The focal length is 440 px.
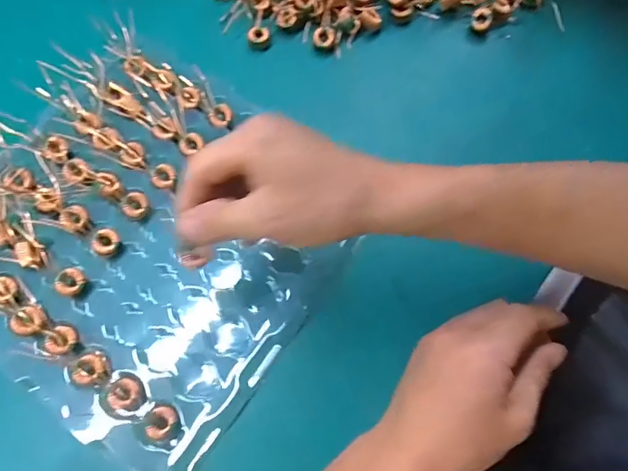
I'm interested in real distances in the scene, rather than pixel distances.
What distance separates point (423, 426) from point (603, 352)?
242 mm

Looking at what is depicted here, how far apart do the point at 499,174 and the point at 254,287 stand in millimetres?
188

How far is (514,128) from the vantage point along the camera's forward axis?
395 mm

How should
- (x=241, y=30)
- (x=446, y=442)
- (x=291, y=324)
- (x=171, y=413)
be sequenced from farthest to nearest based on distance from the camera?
(x=241, y=30) > (x=291, y=324) > (x=171, y=413) > (x=446, y=442)

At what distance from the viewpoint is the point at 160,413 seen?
0.292 metres

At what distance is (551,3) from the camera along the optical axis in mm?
442

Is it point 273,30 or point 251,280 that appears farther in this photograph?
point 273,30

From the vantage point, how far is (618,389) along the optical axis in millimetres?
390

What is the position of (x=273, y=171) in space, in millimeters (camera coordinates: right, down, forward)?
(-22, -33, 231)

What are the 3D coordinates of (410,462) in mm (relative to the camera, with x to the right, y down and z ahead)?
(54, 130, 252)

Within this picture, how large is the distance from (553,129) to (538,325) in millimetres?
195

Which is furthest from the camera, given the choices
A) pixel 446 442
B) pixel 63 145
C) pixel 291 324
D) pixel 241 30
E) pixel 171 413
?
pixel 241 30

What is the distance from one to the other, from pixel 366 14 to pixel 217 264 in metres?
0.284

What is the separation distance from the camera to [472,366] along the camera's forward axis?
0.852ft

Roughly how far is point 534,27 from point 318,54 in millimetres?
205

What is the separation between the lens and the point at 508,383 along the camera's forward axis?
0.843 feet

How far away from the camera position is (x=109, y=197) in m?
0.353

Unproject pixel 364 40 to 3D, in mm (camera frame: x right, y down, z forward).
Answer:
(49, -190, 441)

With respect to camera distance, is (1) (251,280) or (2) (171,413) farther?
(1) (251,280)

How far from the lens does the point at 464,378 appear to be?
0.258m

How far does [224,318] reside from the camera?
0.330 meters

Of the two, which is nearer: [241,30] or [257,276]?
[257,276]

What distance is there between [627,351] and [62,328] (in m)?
0.474
